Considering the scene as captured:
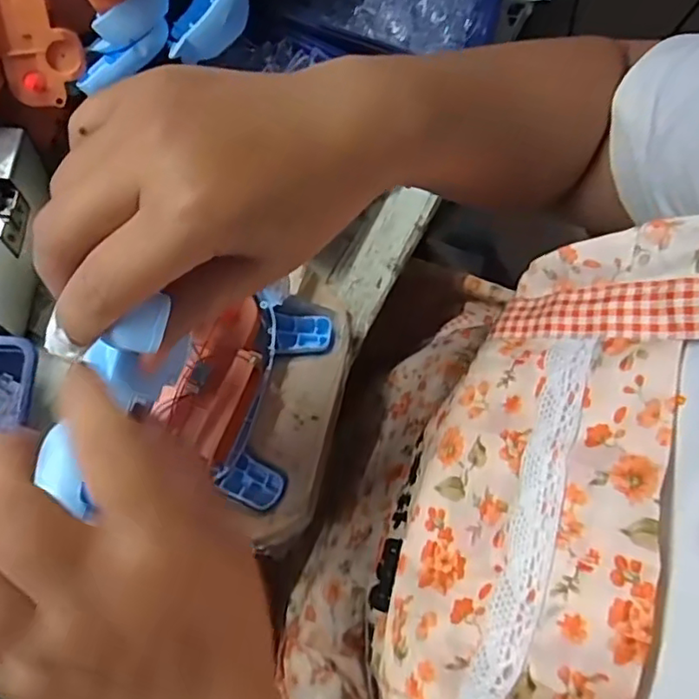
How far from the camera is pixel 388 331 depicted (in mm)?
540

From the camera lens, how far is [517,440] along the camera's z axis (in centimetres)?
25.5

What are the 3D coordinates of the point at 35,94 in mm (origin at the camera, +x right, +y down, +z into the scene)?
(-198, -160, 337)

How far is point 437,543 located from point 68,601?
14.6 cm

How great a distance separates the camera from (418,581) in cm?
26.0

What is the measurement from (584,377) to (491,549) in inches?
2.89

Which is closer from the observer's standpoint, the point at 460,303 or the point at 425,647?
the point at 425,647

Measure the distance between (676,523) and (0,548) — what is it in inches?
7.93

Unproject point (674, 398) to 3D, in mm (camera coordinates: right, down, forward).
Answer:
(108, 14, 226)

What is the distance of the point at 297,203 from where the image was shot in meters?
0.190

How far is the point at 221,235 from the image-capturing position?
0.562 ft

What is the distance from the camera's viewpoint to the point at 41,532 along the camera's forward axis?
0.168 meters

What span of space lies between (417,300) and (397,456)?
0.186 metres

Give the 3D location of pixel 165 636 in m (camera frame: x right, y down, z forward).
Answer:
(-0.056, 0.082, 0.187)

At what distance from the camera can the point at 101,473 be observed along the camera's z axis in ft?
0.573

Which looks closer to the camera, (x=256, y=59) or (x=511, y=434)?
(x=511, y=434)

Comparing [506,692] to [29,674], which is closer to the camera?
[29,674]

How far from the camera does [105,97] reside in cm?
19.4

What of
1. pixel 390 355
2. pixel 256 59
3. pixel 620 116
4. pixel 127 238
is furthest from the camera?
pixel 390 355

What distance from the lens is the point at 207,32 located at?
33.3cm

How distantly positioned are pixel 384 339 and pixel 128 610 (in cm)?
38.1

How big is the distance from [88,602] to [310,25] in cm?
36.9

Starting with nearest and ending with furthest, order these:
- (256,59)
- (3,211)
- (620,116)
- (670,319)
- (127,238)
1. (127,238)
2. (670,319)
3. (620,116)
4. (3,211)
5. (256,59)
